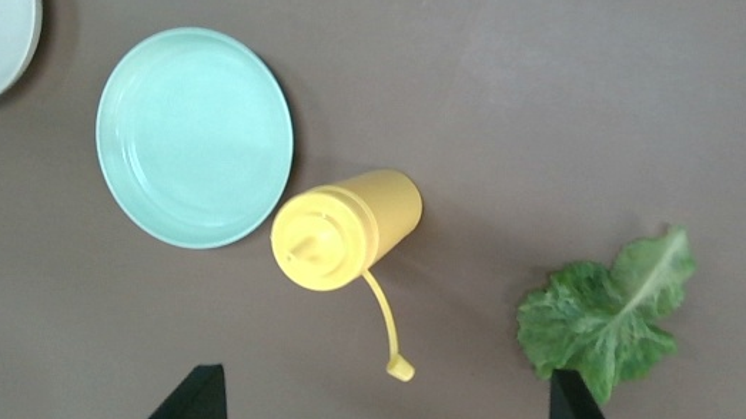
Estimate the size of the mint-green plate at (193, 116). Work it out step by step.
Actual size ≈ 19.8 cm
Opposite edges: (194, 29), (194, 247)
Apparent size = 247 − 29 = 218 px
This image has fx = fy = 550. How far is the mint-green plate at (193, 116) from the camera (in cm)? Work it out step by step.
Distance from the camera = focal length × actual size ÷ apparent size = 550 × 19.8 ÷ 218 = 50.0 cm
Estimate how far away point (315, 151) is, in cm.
50.3
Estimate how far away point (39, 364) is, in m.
0.587
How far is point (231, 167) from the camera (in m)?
0.513
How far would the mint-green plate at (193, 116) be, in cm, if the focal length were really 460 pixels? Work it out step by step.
Distance from the camera = focal length × actual size ÷ apparent size = 460 × 19.8 ÷ 218 = 41.8 cm
